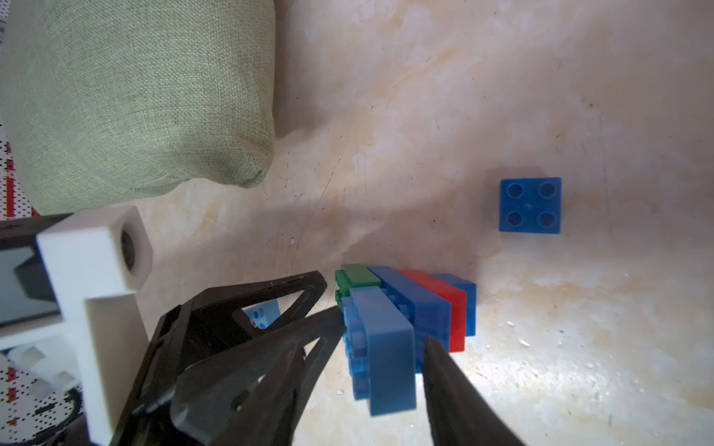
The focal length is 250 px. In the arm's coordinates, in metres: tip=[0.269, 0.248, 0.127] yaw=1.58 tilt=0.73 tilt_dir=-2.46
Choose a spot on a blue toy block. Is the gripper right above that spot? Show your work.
Blue toy block: pixel (531, 197)
Where the gripper would land: (365, 358)
Offset right in the image ≈ 0.066 m
Offset up in the image ≈ 0.069 m
Image right, in the arm's axes = (cos(yaw), sin(yaw)) = (cos(1.58), sin(1.58)) = (-0.009, 1.000)
Image up, in the arm's axes = (-sin(yaw), cos(yaw)) = (-1.000, -0.009)
Move = offset right × image right + offset up × image up = 0.066 × (-0.009, 1.000) + 0.069 × (-1.000, -0.009) = (-0.070, 0.065) m
New position = tip + move = (0.269, 0.248) + (-0.070, 0.065) = (0.199, 0.313) m
Distance to move = √((-0.070)² + 0.065²) = 0.096 m
Lined up (within 0.02 m)? 0.096 ≥ 0.02, so no
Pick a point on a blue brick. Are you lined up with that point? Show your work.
Blue brick: pixel (264, 313)
Where the gripper would land: (365, 358)
Offset right in the image ≈ -0.164 m
Offset up in the image ≈ -0.025 m (as if seen from straight overhead; perspective puts the point's pixel above the landing spot)
Image right, in the arm's axes = (cos(yaw), sin(yaw)) = (cos(1.58), sin(1.58)) = (-0.009, 1.000)
Image up, in the arm's axes = (-sin(yaw), cos(yaw)) = (-1.000, -0.009)
Move = offset right × image right + offset up × image up = -0.164 × (-0.009, 1.000) + (-0.025) × (-1.000, -0.009) = (0.026, -0.164) m
New position = tip + move = (0.269, 0.248) + (0.026, -0.164) = (0.295, 0.084) m
Distance to move = √(0.026² + (-0.164)²) = 0.166 m
Lined up (within 0.02 m)? 0.166 ≥ 0.02, so no
